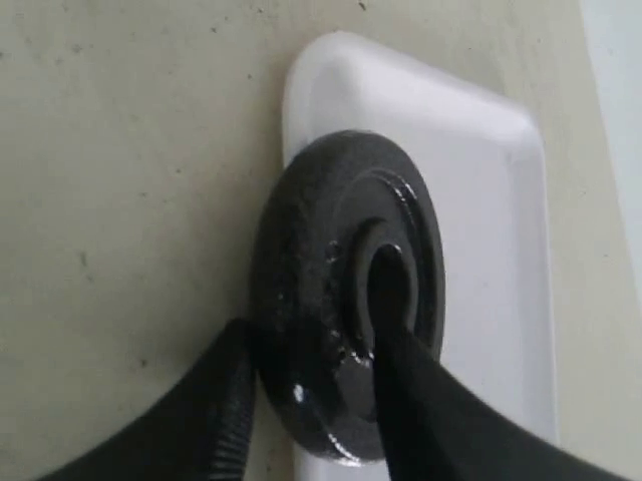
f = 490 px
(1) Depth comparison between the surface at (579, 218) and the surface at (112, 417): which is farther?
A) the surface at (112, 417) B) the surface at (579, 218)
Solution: B) the surface at (579, 218)
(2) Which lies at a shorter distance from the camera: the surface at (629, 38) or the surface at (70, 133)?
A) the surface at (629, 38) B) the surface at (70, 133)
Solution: B) the surface at (70, 133)
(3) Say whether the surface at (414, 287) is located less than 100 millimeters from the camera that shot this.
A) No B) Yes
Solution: A) No
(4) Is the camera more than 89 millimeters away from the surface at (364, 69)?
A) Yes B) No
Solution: A) Yes
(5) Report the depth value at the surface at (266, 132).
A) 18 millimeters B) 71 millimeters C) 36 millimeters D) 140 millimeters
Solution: D) 140 millimeters
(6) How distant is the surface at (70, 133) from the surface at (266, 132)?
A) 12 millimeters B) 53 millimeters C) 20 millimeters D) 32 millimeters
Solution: B) 53 millimeters
